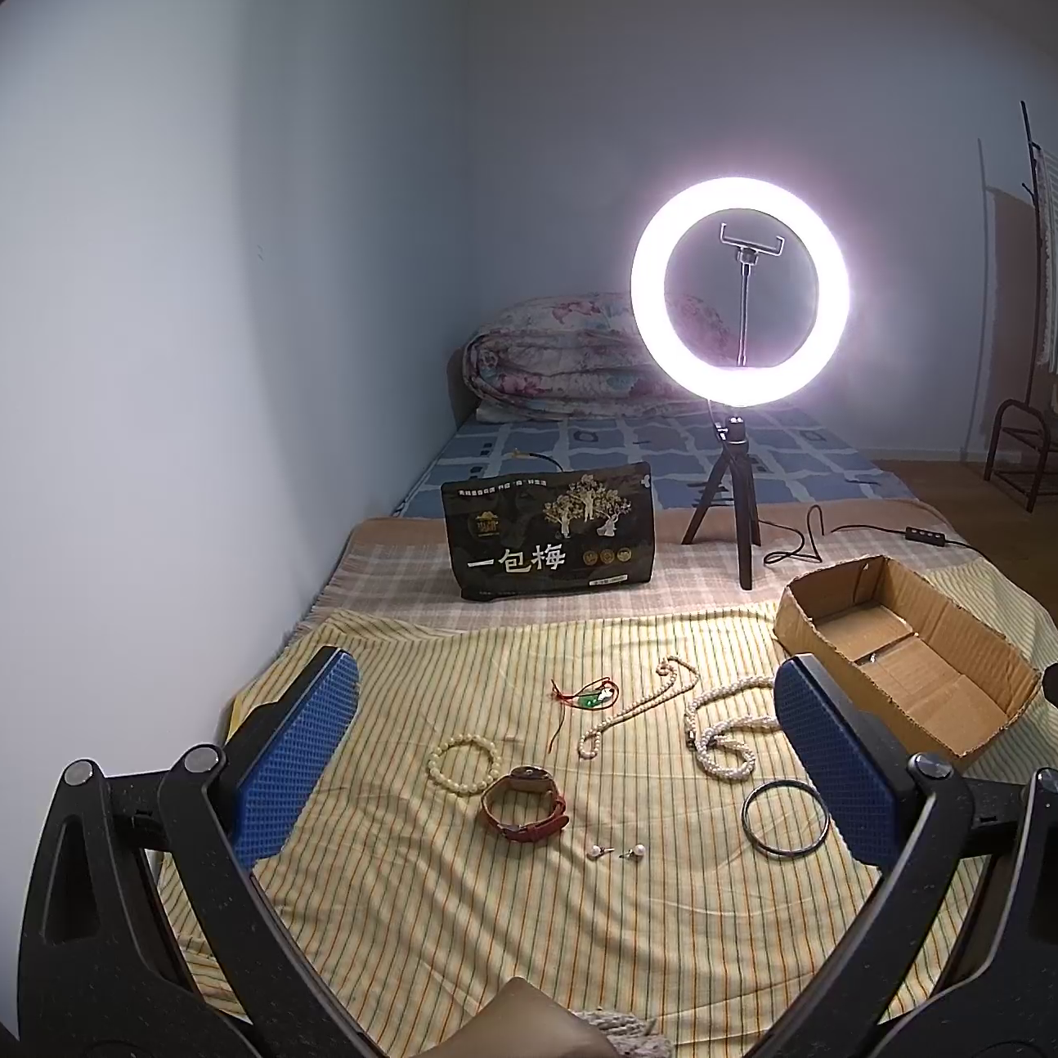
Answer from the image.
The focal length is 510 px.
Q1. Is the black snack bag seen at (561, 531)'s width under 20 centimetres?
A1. yep

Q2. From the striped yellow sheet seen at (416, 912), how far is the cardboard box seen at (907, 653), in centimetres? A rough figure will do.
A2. 51 centimetres

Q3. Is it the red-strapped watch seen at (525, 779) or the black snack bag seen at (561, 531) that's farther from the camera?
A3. the black snack bag

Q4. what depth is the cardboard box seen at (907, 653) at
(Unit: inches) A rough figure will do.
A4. 17 inches

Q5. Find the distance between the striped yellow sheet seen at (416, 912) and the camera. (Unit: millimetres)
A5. 248 millimetres

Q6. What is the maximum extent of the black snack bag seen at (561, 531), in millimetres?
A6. 234 millimetres

